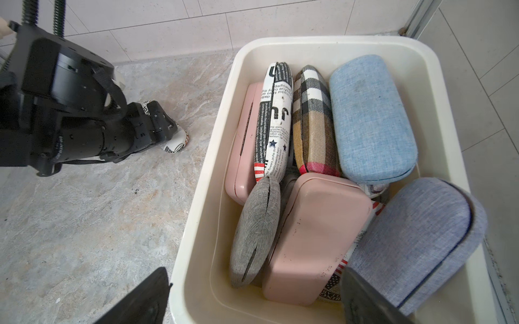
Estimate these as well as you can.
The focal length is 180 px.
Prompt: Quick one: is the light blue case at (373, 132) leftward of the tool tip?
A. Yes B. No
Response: B

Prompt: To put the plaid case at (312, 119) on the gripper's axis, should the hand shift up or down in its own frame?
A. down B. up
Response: B

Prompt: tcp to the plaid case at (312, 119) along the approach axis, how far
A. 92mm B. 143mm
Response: B

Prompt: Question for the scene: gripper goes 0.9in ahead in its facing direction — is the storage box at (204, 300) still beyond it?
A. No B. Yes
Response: B

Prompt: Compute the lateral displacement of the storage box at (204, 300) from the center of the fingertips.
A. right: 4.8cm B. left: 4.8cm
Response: B

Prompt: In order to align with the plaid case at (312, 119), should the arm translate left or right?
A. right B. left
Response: A

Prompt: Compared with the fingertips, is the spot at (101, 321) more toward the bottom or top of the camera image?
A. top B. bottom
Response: B

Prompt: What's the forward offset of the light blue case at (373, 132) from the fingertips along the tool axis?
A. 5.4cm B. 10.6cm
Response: B

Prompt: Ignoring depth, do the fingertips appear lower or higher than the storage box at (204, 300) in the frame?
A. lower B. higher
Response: B

